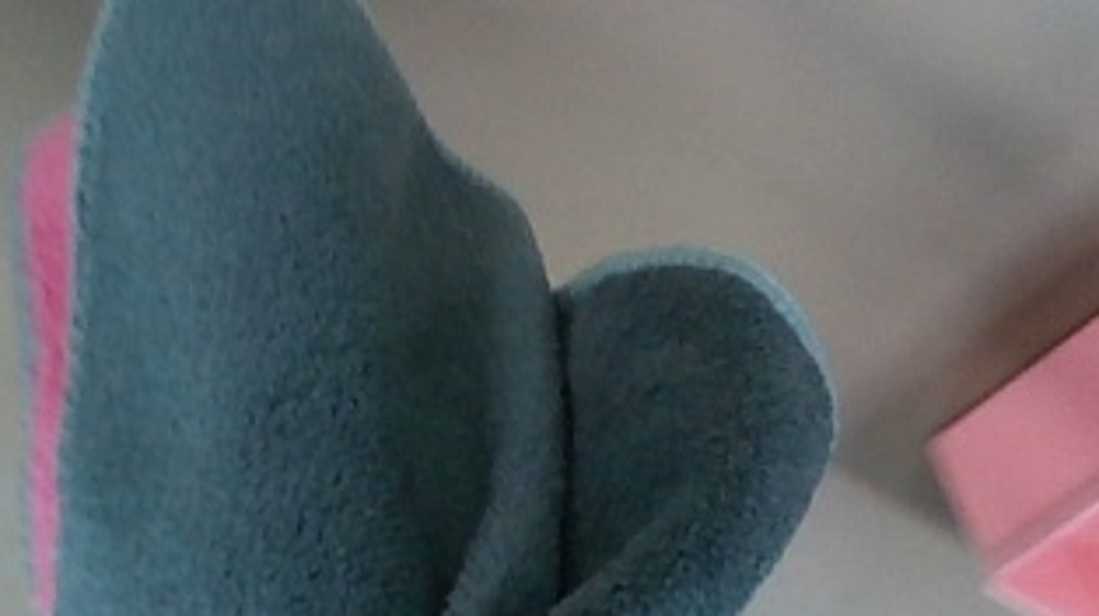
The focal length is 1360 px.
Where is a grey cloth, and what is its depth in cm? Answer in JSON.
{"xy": [372, 470], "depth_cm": 17.2}
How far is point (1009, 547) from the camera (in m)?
0.776
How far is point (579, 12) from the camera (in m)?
0.553
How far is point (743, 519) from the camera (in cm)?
17.0
